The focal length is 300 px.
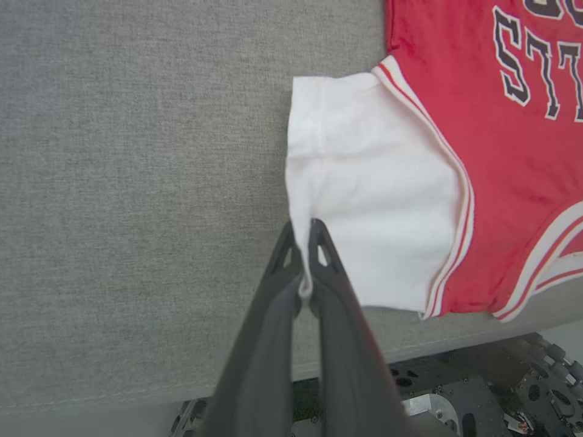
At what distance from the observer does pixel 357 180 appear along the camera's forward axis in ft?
0.520

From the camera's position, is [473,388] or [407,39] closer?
[407,39]

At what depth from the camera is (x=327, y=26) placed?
0.169m

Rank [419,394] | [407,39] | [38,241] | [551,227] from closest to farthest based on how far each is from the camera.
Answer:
[38,241], [407,39], [551,227], [419,394]

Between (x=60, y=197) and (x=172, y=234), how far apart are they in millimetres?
55

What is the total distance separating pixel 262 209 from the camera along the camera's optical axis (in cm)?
16.2

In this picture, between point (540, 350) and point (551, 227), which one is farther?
point (540, 350)

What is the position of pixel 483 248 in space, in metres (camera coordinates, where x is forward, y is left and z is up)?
(0.190, -0.124, -0.019)

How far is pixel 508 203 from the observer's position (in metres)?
0.193

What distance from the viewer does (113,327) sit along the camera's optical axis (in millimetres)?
151

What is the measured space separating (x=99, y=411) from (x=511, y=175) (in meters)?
0.285

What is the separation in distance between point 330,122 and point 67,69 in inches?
5.28

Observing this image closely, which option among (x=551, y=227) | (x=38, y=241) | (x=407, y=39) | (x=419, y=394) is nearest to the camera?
(x=38, y=241)

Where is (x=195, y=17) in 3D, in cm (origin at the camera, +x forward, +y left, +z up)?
(15.2, 5.1, 10.7)

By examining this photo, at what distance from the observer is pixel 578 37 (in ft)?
0.700

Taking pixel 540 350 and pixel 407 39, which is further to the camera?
pixel 540 350

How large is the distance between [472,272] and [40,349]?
0.815 ft

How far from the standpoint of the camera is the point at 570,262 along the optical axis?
21.6cm

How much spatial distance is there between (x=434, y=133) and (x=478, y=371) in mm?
431

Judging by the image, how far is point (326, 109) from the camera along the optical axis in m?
0.161

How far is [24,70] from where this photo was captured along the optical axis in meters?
0.135

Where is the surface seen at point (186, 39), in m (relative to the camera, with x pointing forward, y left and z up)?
(0.151, 0.055, 0.095)

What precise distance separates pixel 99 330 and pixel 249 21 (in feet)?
0.597
